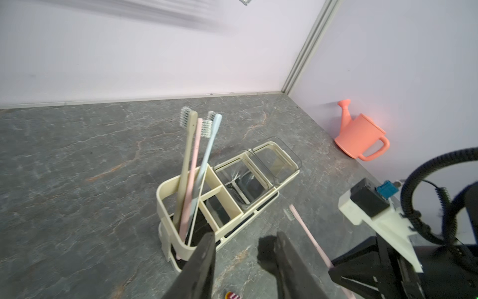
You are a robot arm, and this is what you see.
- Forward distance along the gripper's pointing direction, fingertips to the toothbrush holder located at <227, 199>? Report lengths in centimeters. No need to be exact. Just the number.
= 10
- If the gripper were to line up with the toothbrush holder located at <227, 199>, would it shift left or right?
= left
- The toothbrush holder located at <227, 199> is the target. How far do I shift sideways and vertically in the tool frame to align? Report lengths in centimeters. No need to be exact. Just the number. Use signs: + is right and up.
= (-2, -6)
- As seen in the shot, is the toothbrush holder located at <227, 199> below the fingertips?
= no
